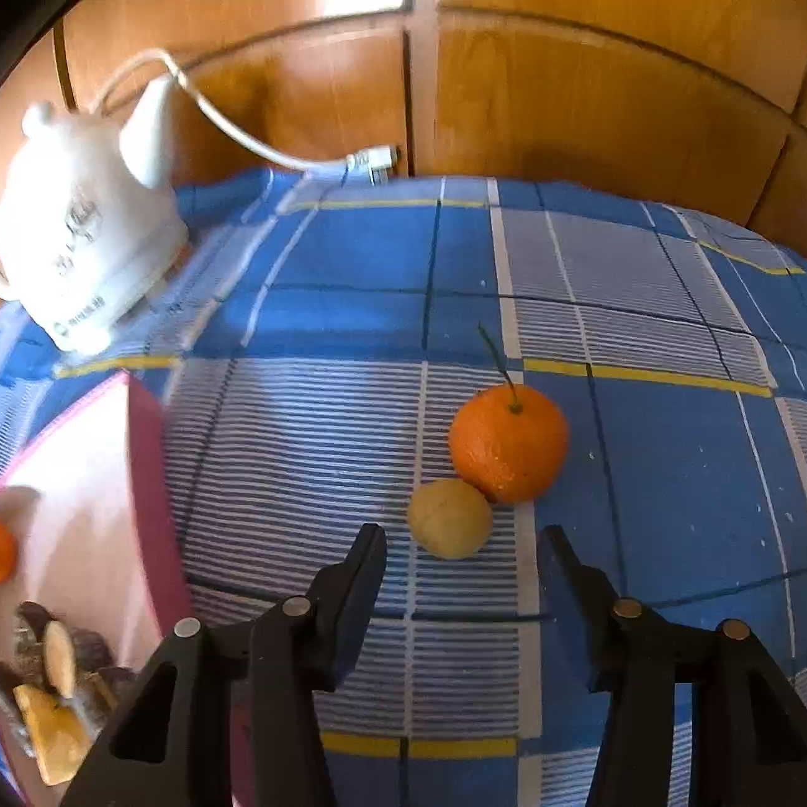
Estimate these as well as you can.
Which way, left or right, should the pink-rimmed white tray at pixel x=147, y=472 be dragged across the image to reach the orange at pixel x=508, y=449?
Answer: right
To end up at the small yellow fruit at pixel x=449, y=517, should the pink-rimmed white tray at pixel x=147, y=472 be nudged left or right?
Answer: right
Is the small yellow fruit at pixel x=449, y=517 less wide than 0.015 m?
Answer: no
